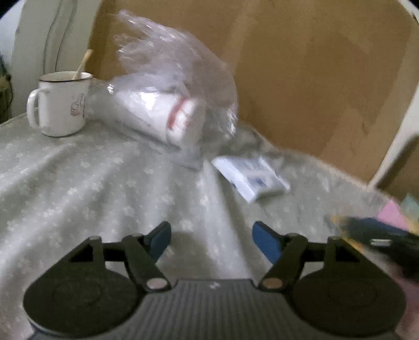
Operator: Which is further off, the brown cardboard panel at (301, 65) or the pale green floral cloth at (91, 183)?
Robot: the brown cardboard panel
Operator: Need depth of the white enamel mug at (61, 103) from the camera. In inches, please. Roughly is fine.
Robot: about 7 in
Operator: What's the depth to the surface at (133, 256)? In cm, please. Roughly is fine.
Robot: about 8 cm
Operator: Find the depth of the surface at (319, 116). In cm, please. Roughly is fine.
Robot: about 32 cm
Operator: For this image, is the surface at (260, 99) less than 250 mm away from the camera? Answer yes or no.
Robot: no
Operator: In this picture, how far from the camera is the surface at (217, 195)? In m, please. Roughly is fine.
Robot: about 0.19 m
